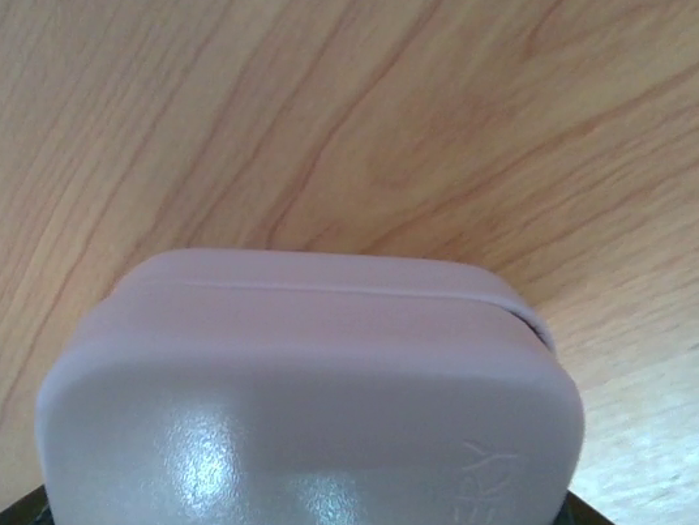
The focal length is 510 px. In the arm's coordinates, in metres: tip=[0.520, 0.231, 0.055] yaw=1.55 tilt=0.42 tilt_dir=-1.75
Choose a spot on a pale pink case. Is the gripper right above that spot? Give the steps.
Pale pink case: pixel (282, 434)
Spot straight below the gripper: (302, 478)
Offset right in the picture: about 0.009 m (measured in the arm's xy plane; from this camera angle, the point appears left of the landing spot)
Offset up in the picture: about 0.032 m
Picture right, in the arm's axes = (cos(yaw), sin(yaw)) = (cos(1.55), sin(1.55)) = (0.021, 1.000)
Picture up, in the arm's axes = (-sin(yaw), cos(yaw)) = (-1.000, 0.021)
Move = offset right * picture right + offset up * picture up = 0.009 * (0.021, 1.000) + 0.032 * (-1.000, 0.021) = (-0.032, 0.010) m
Goal = tip + move = (0.520, 0.231) + (-0.032, 0.010) = (0.488, 0.241) m
Length of the move = sqrt((-0.032)^2 + 0.010^2) = 0.034 m
Lined up (within 0.02 m)? 0.034 >= 0.02, so no
